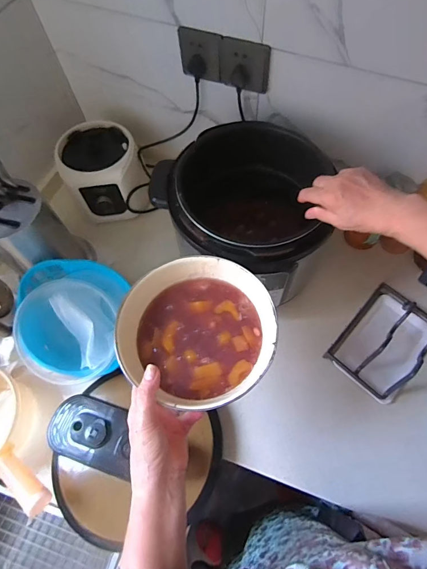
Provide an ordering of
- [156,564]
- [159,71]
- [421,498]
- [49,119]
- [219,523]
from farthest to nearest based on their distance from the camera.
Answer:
[219,523] → [49,119] → [159,71] → [421,498] → [156,564]

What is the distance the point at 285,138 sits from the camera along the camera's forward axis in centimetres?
58.8

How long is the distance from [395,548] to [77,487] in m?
0.50

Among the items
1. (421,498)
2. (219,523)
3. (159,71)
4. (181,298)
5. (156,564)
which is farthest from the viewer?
(219,523)

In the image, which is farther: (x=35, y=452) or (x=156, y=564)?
(x=35, y=452)

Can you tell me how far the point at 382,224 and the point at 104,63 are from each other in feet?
2.27

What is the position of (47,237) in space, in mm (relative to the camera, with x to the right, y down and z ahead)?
(-313, -92, 676)

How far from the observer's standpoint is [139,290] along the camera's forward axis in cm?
47.0

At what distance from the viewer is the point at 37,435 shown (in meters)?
0.66

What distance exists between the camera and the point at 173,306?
498 mm

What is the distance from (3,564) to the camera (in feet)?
2.51

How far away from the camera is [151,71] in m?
0.70

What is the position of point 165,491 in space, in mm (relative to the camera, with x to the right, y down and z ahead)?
(-49, 215, 374)

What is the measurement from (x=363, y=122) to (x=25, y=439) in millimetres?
894

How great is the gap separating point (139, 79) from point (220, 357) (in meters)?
0.63

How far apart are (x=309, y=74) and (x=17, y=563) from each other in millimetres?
1177

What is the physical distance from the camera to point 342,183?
422mm

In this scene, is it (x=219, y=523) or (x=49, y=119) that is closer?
(x=49, y=119)

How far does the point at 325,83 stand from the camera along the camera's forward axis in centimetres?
69.0

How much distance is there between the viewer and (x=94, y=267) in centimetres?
67.8

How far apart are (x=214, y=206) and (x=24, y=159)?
17.90 inches

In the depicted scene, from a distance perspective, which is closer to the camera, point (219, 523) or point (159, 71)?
point (159, 71)

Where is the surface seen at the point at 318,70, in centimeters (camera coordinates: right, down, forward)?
(22.0, -44.9, 67.9)
